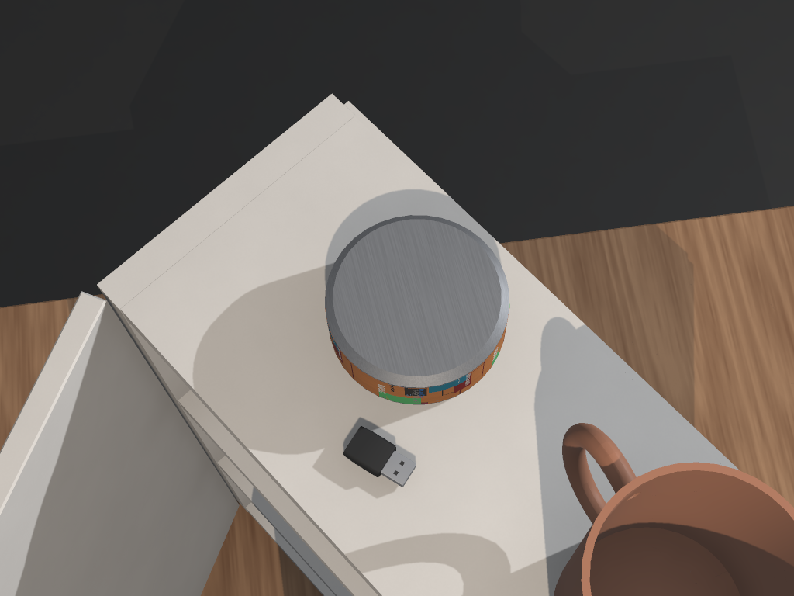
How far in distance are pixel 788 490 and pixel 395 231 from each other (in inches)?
24.07

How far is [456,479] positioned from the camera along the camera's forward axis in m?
0.579

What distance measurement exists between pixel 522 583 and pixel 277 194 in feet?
0.738

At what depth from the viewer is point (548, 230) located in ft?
6.516

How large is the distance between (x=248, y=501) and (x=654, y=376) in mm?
367

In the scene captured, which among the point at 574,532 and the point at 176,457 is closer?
the point at 574,532

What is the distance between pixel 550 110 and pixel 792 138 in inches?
15.42

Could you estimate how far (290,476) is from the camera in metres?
0.581

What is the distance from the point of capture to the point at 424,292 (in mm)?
575

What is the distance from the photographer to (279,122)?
2065 millimetres

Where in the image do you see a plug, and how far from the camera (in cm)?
(378,456), 57.5 cm

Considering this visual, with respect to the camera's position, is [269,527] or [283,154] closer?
[283,154]

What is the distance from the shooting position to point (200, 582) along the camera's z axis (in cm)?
102.0

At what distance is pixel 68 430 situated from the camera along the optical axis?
0.625 meters

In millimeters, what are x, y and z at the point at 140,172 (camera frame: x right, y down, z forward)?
(-414, -202, 2036)

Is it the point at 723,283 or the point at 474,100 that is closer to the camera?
the point at 723,283

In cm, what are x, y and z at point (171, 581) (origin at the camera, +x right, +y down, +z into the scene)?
(-16.6, 20.9, 92.8)

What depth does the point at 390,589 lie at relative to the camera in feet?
1.844
